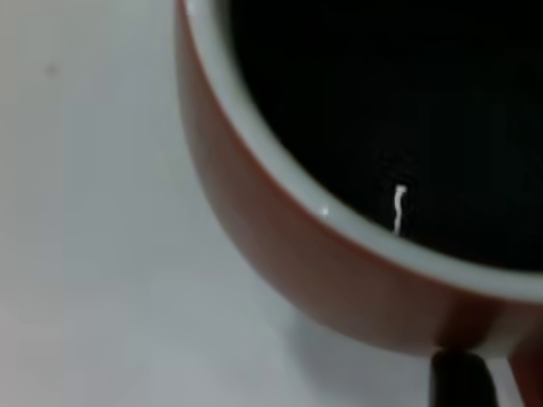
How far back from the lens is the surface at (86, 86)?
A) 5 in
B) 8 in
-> B
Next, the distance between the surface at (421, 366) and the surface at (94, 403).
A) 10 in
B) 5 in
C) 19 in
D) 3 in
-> D
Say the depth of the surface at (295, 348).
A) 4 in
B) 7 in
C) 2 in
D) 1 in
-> B
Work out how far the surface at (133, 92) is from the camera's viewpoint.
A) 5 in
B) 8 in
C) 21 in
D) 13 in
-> B
